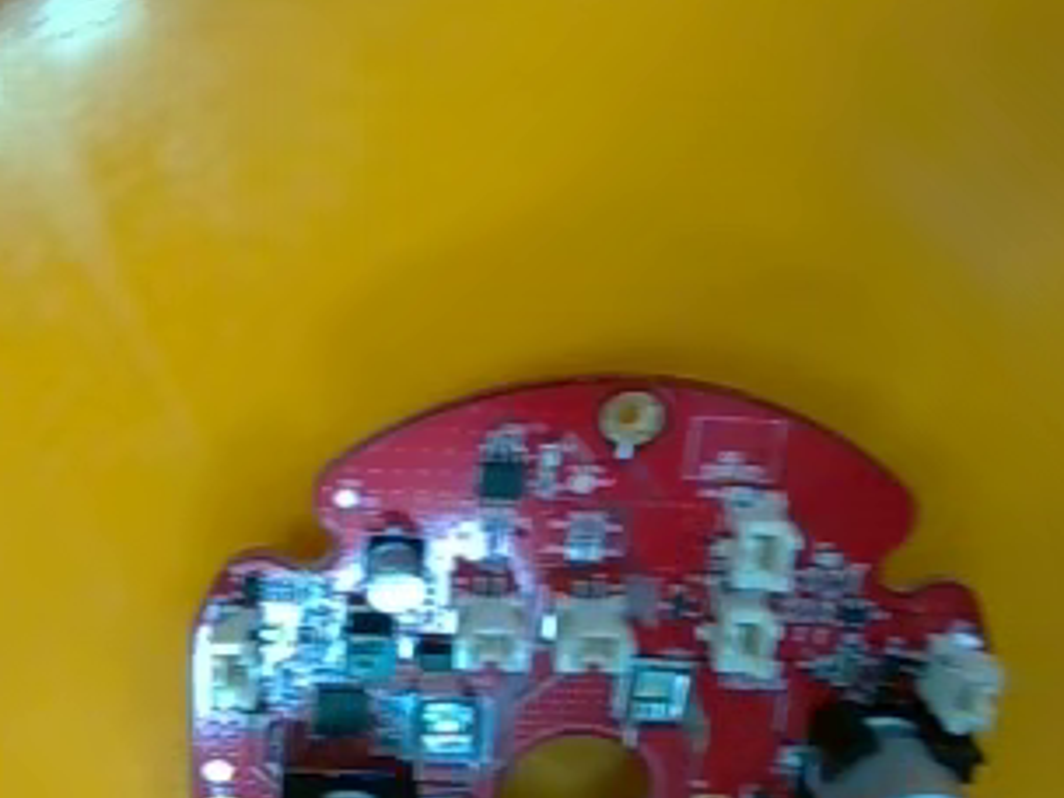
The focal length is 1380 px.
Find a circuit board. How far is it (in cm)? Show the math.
Location: (701, 593)
Endpoints: (194, 696), (992, 696)
Size in pixels = 992 - 194 = 798 px
Physical size: about 9.1 cm
Distance = focal length * physical size / size in pixels = 1380 * 9.1 / 798 = 15.7 cm
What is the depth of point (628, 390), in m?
0.148
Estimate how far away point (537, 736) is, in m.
0.161
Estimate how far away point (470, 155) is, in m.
0.150
